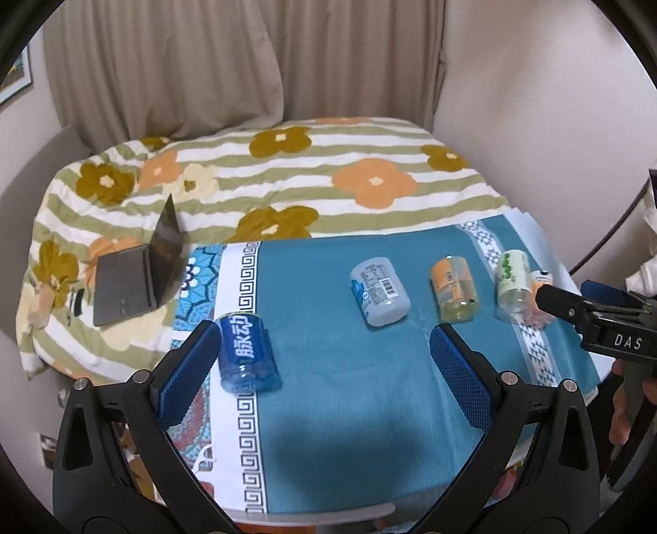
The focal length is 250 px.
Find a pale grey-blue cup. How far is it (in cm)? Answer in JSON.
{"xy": [379, 291], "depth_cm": 30.2}
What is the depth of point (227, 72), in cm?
93.2
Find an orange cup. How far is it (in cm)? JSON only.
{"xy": [453, 294], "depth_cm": 30.4}
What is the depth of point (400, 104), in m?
1.30
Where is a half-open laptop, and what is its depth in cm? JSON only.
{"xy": [139, 270], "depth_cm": 61.4}
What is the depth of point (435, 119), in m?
1.28
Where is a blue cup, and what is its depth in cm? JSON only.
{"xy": [246, 351], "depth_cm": 25.0}
